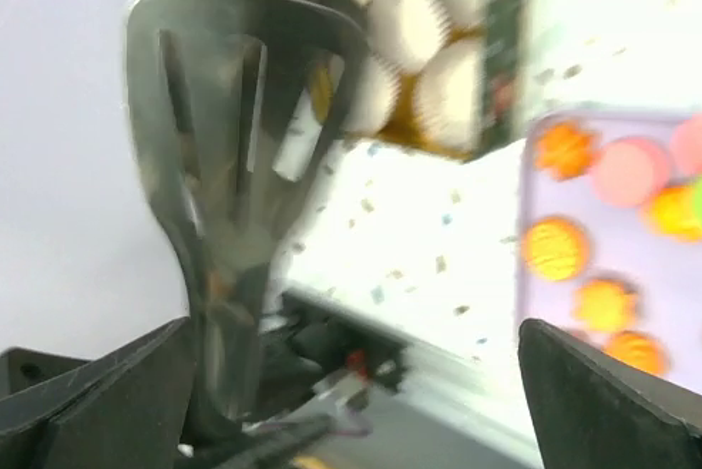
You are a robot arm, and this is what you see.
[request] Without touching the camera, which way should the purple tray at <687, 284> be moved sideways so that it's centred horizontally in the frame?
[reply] left
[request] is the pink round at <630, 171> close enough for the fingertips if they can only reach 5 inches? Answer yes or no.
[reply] no
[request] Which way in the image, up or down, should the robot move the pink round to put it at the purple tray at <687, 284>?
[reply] down
